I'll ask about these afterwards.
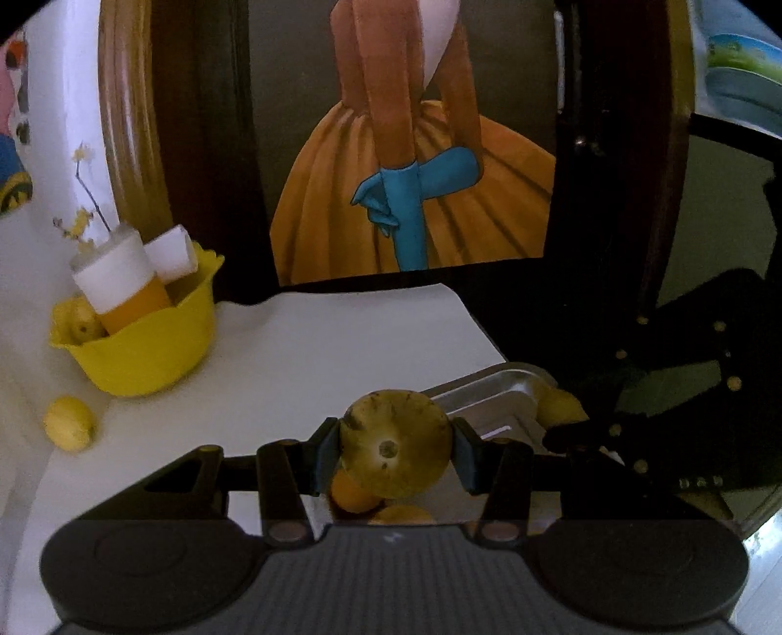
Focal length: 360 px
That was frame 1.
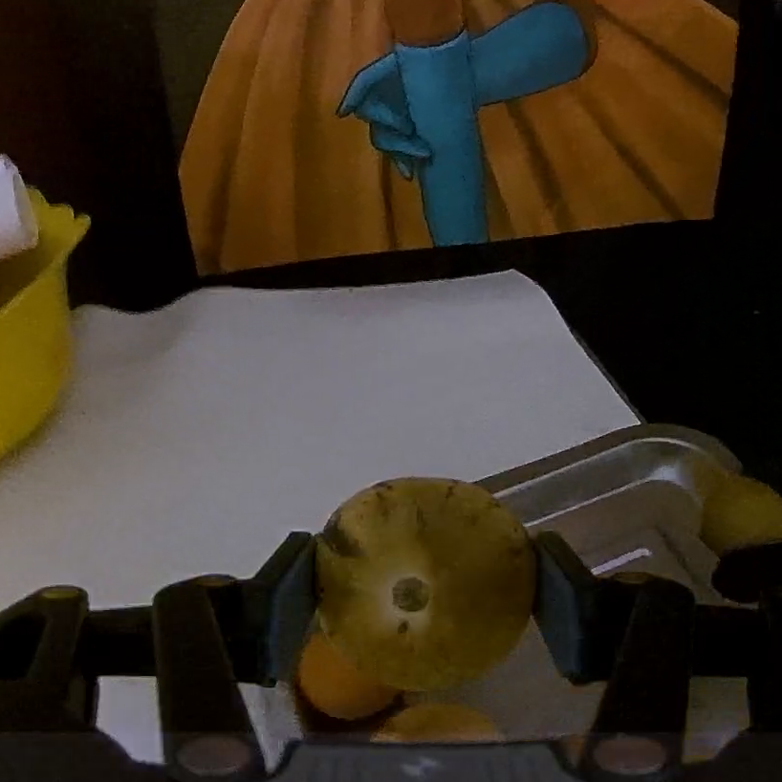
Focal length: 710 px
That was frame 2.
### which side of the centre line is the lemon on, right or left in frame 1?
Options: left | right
right

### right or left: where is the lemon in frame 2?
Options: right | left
right

